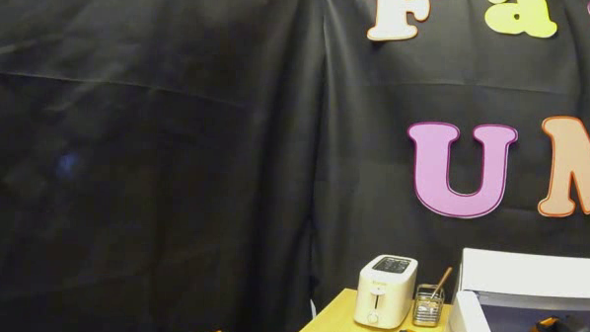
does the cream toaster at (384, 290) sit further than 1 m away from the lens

nope

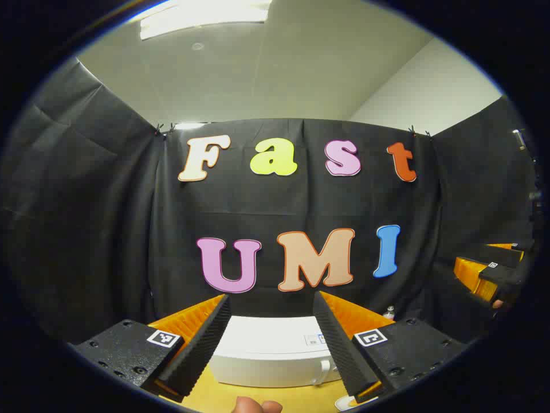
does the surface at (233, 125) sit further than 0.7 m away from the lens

yep

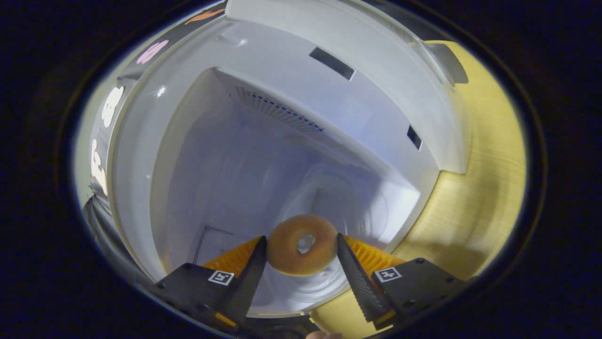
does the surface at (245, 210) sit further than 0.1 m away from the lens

yep

